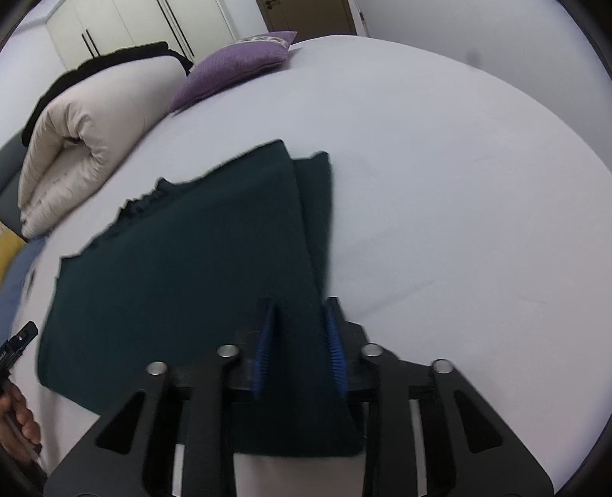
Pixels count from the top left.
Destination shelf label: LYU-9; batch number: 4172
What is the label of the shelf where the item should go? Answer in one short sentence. The item should go to the shelf labelled LYU-9.
Please tell me the depth of the bed at (459, 190) as seen from the camera. 0.159 metres
In the actual world, the bed at (459, 190) is how far from the spot at (317, 205)? 0.120 metres
What's the depth to the spot at (317, 205)? 0.187 metres
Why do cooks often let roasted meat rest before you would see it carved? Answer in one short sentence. Resting helps the meat keep more of its juices when it is cut.
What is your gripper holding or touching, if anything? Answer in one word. Cloth
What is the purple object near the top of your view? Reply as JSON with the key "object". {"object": "pillow"}
the depth at the point at (351, 310)? 0.132 metres
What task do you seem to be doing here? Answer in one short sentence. I seem to be folding a dark green cloth on a bed.
